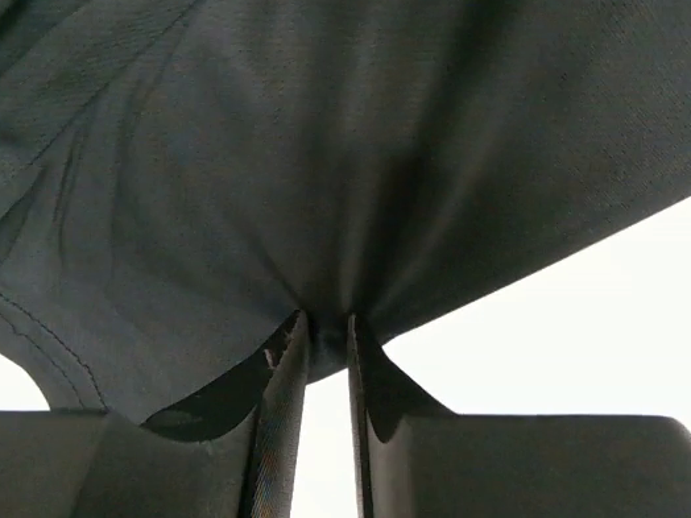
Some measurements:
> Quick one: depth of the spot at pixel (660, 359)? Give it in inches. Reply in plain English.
The spot at pixel (660, 359) is at a depth of 5.8 in.
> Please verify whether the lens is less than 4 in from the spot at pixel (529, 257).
no
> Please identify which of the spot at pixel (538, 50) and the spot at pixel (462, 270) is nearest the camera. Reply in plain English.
Checking the spot at pixel (538, 50) against the spot at pixel (462, 270), the one with less depth is the spot at pixel (538, 50).
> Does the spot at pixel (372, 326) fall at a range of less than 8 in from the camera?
yes
